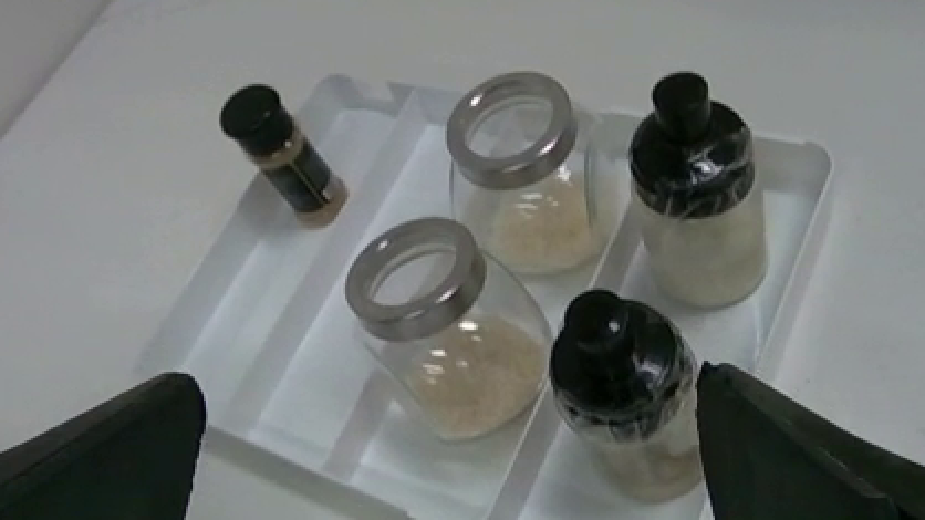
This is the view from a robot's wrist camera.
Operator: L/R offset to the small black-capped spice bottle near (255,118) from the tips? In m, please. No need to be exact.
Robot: left: 0.13 meters
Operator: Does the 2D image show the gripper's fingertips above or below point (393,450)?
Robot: above
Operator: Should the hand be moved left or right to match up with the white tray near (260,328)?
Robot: left
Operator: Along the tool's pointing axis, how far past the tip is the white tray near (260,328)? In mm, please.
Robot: roughly 262 millimeters
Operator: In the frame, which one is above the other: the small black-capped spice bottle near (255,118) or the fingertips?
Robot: the small black-capped spice bottle near (255,118)
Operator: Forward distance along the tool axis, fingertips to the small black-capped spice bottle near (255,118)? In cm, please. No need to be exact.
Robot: roughly 33 centimeters
